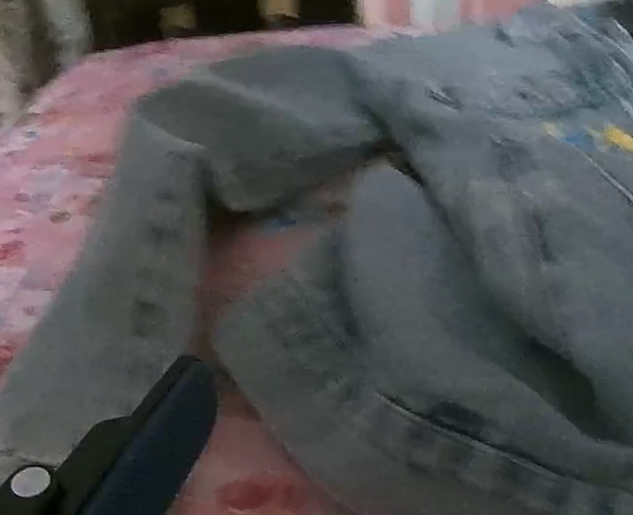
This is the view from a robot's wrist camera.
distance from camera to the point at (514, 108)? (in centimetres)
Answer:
Close to 33.2 centimetres.
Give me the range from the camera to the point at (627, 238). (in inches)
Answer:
6.3 inches, roughly.
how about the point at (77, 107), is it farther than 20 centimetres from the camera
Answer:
Yes
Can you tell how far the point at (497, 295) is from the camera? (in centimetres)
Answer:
It's roughly 18.1 centimetres from the lens.
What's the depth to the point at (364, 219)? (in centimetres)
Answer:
It's 24.2 centimetres away.
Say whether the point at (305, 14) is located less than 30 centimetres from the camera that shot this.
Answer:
No
